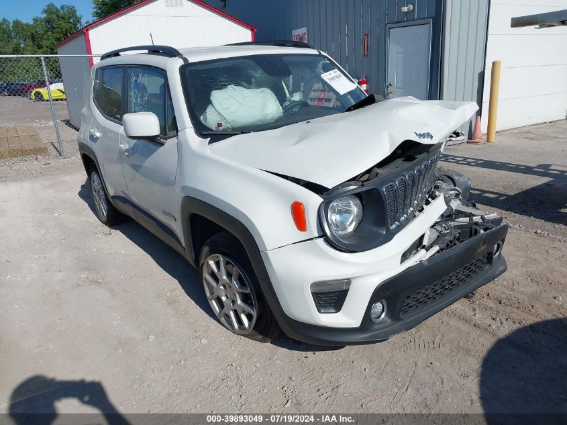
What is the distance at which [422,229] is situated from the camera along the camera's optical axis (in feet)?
9.03

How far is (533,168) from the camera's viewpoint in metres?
7.26

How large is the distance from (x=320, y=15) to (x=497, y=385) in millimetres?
12015

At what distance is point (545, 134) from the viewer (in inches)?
400

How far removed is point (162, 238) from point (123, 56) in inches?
77.1

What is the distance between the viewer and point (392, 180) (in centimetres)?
261

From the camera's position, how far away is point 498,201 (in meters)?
5.73

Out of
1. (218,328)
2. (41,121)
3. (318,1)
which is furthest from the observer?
(41,121)

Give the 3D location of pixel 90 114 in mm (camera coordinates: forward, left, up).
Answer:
(5234, 2157, 1093)

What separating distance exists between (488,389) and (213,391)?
1.61 m

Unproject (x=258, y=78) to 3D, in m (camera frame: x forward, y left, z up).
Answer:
(3.78, 0.21, 1.08)

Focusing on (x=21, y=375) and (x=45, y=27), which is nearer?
(x=21, y=375)

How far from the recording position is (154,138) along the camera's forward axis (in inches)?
142

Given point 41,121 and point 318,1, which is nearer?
point 318,1

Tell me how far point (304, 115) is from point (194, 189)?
1117mm

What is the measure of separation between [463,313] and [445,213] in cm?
78

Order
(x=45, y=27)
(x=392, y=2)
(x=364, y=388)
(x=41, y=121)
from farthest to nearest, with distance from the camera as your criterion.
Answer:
(x=45, y=27), (x=41, y=121), (x=392, y=2), (x=364, y=388)

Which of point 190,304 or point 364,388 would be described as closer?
point 364,388

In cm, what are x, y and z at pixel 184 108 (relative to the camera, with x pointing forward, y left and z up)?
(340, 72, 75)

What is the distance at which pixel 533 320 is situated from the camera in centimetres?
328

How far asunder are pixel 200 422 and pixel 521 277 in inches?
110

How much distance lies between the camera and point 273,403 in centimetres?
273

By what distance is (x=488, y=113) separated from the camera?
9.67 meters
